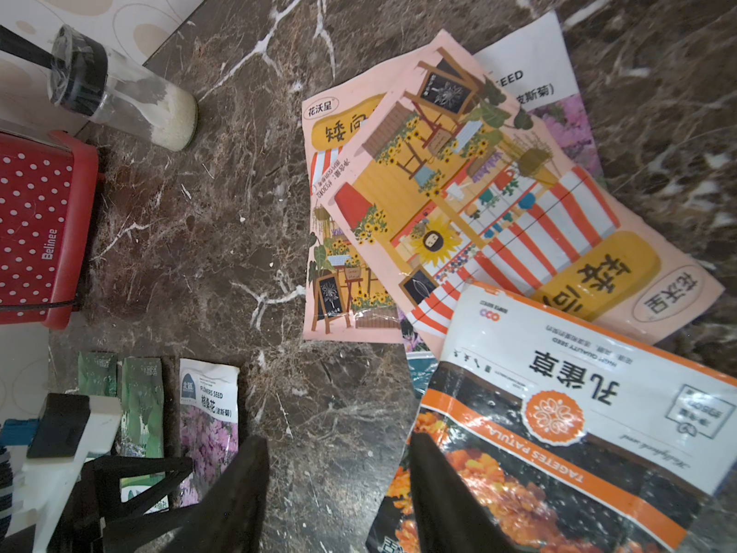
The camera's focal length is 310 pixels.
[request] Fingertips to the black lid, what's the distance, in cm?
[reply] 34 cm
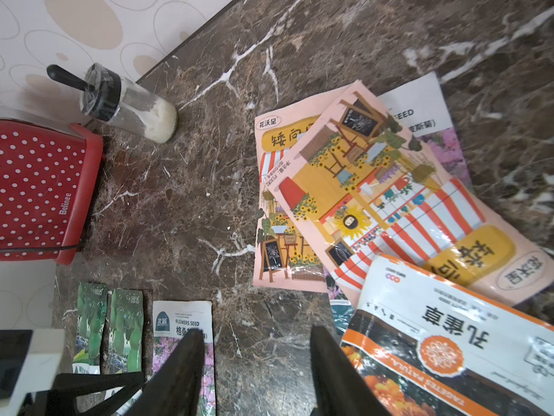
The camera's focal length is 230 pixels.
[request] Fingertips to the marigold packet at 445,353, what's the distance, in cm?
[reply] 14 cm
